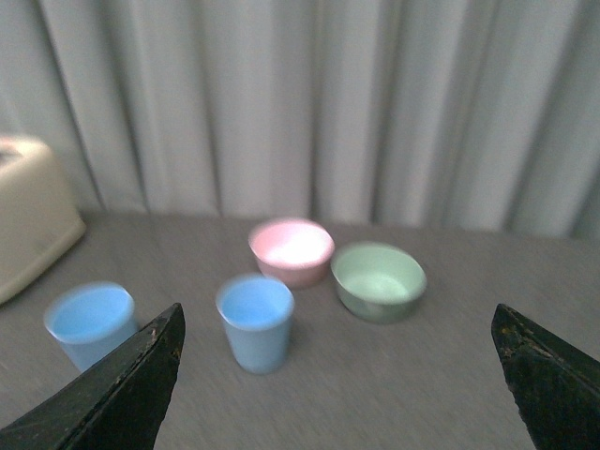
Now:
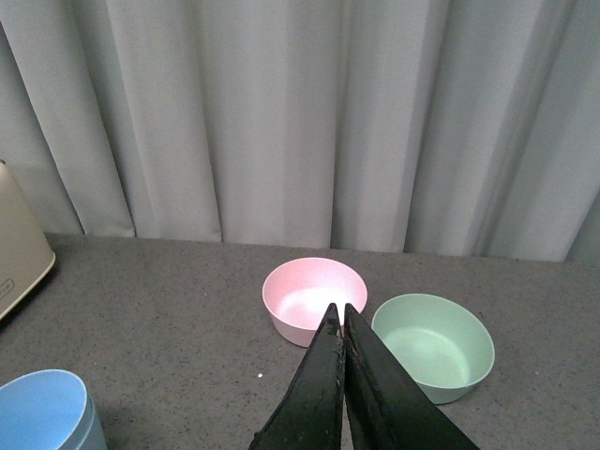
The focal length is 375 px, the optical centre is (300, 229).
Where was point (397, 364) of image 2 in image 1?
on the gripper
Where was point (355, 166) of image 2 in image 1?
[327, 150]
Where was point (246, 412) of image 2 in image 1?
hidden
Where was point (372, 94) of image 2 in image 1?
[338, 91]
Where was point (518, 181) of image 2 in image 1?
[462, 163]
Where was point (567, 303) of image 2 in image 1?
[495, 257]
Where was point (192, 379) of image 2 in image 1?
[196, 306]
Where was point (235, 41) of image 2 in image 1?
[230, 50]
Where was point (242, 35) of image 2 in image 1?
[235, 45]
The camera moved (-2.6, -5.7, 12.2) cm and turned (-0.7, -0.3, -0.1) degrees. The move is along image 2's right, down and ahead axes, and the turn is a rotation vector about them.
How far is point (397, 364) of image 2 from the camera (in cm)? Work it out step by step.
In image 1: it moves with the camera, so can't triangulate
Estimated depth ≈ 7.6 cm
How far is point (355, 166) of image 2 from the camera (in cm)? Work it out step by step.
In image 1: (327, 150)
Lens distortion: small
Corrected for the turn = (327, 150) rotated by (0.7, 0.3, 0.1) degrees = (329, 145)
Disparity in x = 329 − 355 = -26 px
Pixels from centre = 329 − 300 = 29 px
Depth = (focal length × move right − pixels from centre × move ahead) / disparity = (375 × (-2.6) − 29 × 12.2) / (-26) = (-975 − 353.8) / (-26) = -1328.8 / (-26) = 51.1 cm
